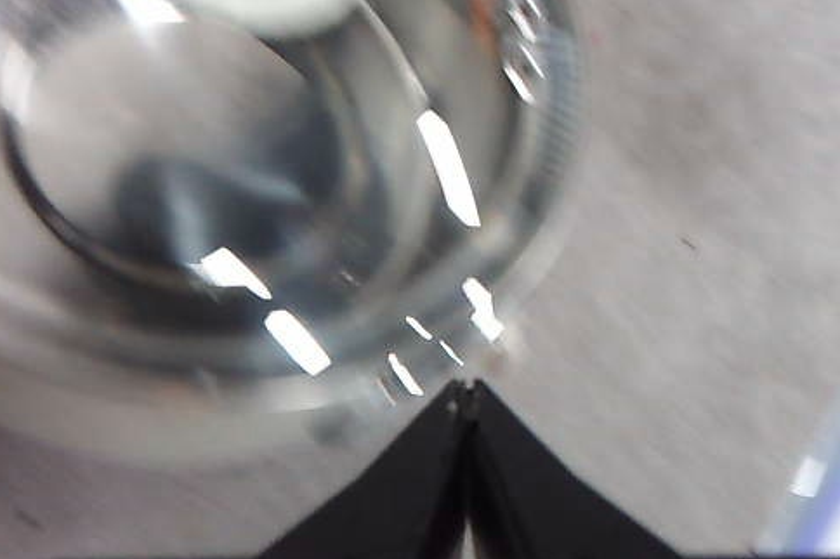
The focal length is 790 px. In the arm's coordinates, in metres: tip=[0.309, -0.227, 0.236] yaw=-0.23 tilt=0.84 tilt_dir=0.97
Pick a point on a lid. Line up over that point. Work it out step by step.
Lid: at (228, 125)
Spot straight below the gripper: (261, 533)
Offset right in the image ≈ -0.035 m
Offset up in the image ≈ 0.155 m
Image right, in the arm's axes = (cos(yaw), sin(yaw)) = (cos(-0.23), sin(-0.23)) = (0.974, -0.228)
Image up, in the arm's axes = (-sin(yaw), cos(yaw)) = (0.228, 0.974)
Move = offset right × image right + offset up × image up = -0.035 × (0.974, -0.228) + 0.155 × (0.228, 0.974) = (0.001, 0.159) m
Goal = tip + move = (0.309, -0.227) + (0.001, 0.159) = (0.310, -0.068) m
Distance to move = √(0.001² + 0.159²) = 0.159 m
Lined up already (within 0.02 m)? 0.159 ≥ 0.02, so no
